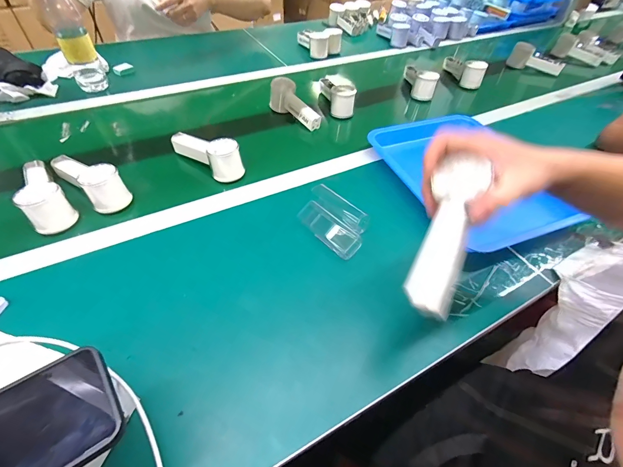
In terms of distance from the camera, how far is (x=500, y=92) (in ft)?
3.328

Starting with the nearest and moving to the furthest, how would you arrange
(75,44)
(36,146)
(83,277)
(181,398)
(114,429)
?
(114,429), (181,398), (83,277), (75,44), (36,146)

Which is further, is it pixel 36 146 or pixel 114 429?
pixel 36 146

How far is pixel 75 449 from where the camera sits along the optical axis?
0.207 meters

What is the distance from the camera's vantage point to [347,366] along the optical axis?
0.393m

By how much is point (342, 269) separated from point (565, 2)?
1645 millimetres

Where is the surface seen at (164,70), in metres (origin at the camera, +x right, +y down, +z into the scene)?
(-0.480, -0.532, 1.033)

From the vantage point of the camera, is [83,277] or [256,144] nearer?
[83,277]

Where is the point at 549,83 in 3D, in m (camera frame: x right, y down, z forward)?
(0.750, -0.472, 0.999)

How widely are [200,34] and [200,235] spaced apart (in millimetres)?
956

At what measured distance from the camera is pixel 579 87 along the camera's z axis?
0.929 m

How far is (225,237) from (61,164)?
1.019 ft

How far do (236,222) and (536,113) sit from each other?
782 mm

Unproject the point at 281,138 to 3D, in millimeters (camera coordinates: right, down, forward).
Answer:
(-68, -219, 731)

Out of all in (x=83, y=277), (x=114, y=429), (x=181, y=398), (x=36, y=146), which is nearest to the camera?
(x=114, y=429)

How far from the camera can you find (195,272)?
455mm

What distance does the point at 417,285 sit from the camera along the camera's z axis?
452mm

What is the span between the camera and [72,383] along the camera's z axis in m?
0.231

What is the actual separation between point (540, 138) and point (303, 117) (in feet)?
1.886

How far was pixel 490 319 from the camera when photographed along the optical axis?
408 millimetres

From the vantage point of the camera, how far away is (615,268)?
48.9cm

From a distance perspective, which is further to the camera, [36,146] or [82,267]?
[36,146]

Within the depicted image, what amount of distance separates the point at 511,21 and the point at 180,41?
4.100 feet
